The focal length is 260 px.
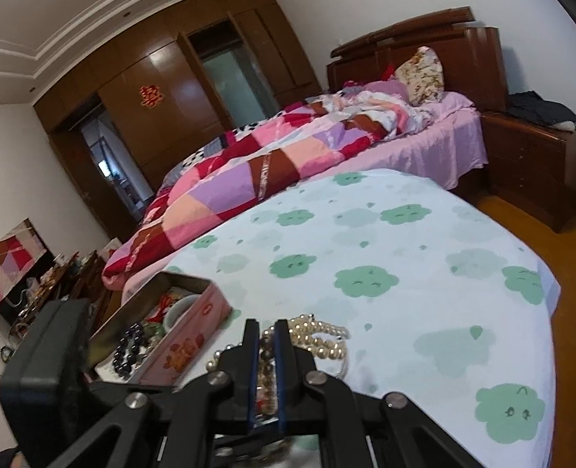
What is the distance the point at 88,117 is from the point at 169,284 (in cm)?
415.4

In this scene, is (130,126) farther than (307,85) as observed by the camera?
No

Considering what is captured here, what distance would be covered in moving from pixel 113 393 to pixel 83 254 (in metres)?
3.006

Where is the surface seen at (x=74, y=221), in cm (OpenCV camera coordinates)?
(-245.3, -21.9, 229.0)

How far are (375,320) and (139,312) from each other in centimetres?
33.7

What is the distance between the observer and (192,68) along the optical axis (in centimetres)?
262.8

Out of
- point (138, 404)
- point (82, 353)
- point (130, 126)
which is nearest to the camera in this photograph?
point (138, 404)

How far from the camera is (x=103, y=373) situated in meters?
0.254

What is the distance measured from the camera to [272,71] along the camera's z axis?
112.91 inches

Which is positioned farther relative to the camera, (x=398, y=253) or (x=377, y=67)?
(x=377, y=67)

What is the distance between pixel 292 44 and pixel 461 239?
3.618 m

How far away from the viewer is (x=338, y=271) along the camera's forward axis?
0.293 metres

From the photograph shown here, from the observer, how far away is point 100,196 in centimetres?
302.6

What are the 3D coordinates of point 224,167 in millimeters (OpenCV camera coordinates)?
(-283, -304, 1138)

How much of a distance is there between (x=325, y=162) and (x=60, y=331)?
39.36 inches

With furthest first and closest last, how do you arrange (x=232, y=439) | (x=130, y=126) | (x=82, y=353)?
1. (x=130, y=126)
2. (x=232, y=439)
3. (x=82, y=353)

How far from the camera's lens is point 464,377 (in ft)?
0.437

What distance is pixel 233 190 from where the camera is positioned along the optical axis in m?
0.949

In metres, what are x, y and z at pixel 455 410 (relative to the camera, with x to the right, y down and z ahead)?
(0.116, 0.111, 0.117)

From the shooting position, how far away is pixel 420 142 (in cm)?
97.2

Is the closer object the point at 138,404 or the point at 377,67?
the point at 138,404

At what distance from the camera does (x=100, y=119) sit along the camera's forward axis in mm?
3110

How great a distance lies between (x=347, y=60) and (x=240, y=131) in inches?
49.62
